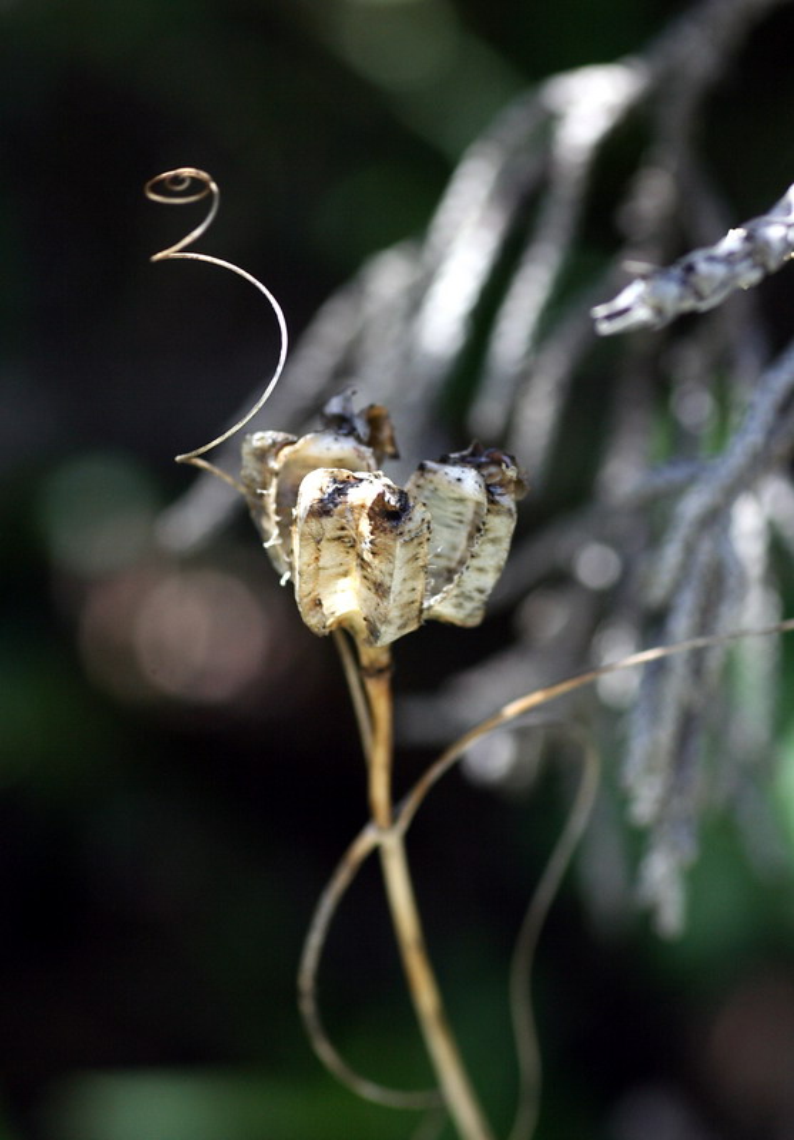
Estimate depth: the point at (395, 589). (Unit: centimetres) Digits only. 13.4
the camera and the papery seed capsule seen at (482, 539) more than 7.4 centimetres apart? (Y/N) Y
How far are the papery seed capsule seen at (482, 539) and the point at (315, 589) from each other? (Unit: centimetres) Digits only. 1.4
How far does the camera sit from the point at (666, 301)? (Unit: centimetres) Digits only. 12.2
